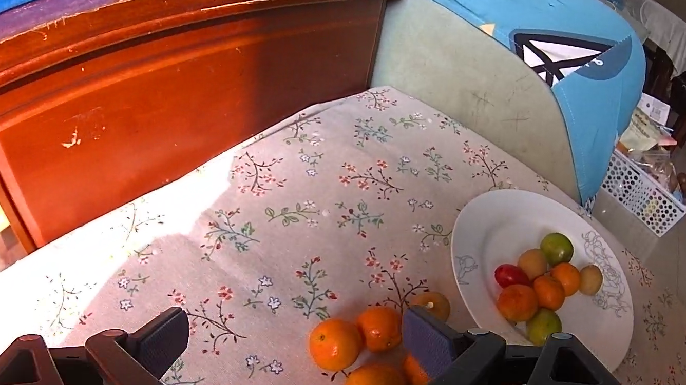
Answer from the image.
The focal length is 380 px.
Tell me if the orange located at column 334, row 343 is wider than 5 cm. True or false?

false

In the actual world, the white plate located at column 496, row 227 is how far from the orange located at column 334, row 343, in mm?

200 mm

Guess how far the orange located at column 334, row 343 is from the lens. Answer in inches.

Looks like 8.5 in.

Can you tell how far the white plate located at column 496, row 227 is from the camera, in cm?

Estimated at 31.7 cm.

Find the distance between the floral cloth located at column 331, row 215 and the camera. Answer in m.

The floral cloth located at column 331, row 215 sits about 0.324 m away.

